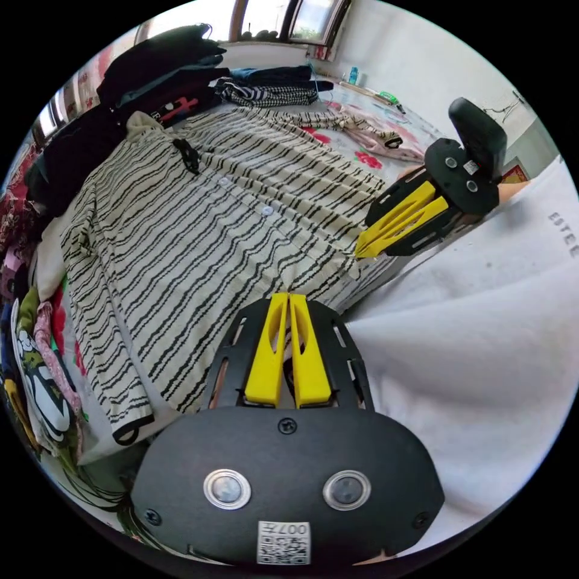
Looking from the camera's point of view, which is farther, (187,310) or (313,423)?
(187,310)

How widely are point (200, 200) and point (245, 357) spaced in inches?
12.96

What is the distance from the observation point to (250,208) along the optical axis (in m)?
0.282

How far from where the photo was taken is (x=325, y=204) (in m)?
0.304

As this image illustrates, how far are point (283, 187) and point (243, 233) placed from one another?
0.445ft

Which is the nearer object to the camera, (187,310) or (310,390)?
(310,390)

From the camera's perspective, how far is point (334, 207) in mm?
304

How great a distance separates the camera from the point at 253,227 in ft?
0.894

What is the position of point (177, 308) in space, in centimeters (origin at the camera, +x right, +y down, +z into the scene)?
(-17.3, 2.1, 22.3)

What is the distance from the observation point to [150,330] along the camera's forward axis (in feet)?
0.684

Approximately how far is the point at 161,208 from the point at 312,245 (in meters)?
0.308

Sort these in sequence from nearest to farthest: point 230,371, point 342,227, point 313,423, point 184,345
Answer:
point 313,423 < point 230,371 < point 184,345 < point 342,227

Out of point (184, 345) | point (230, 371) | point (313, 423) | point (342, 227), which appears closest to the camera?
point (313, 423)

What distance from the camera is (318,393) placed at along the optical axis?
0.203 feet

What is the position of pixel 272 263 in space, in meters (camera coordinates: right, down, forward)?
(-0.029, -0.048, 0.256)

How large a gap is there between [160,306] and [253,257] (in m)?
0.170

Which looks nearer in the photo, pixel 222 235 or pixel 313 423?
pixel 313 423

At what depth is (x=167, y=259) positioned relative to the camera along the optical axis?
0.242 m

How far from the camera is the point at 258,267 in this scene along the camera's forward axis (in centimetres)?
25.3

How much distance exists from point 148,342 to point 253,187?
339 millimetres

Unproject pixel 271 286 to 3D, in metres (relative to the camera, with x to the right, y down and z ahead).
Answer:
(-0.030, -0.013, 0.248)

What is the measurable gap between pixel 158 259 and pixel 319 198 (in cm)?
32.3

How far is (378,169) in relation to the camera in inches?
15.05
